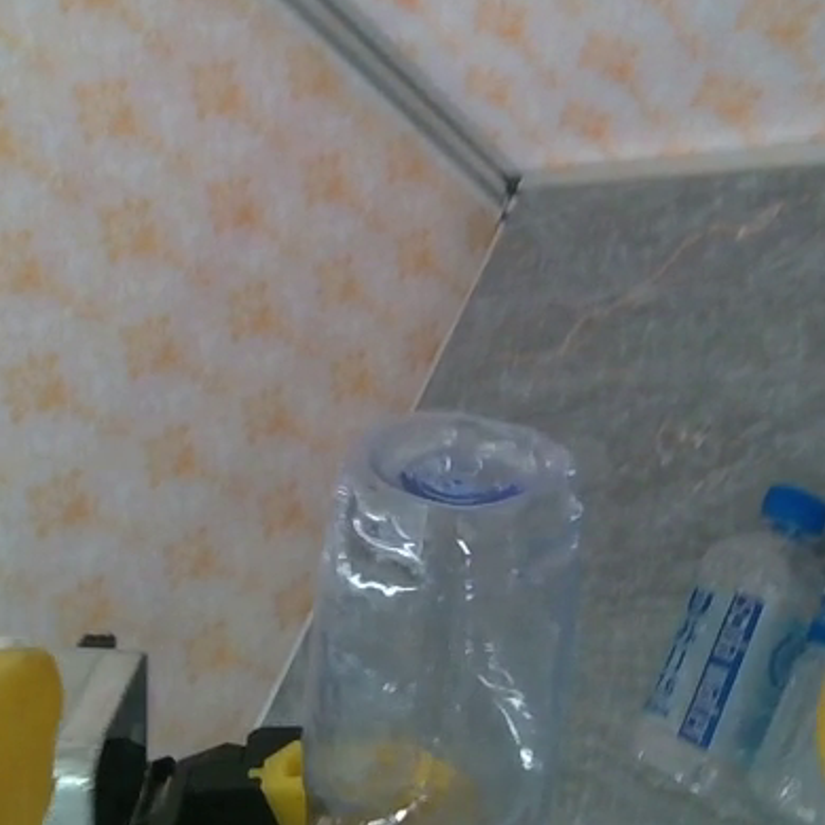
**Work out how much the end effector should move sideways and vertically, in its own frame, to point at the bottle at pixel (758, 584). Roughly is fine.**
16 centimetres to the right / 20 centimetres down

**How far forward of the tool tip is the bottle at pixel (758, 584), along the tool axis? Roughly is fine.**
26 centimetres

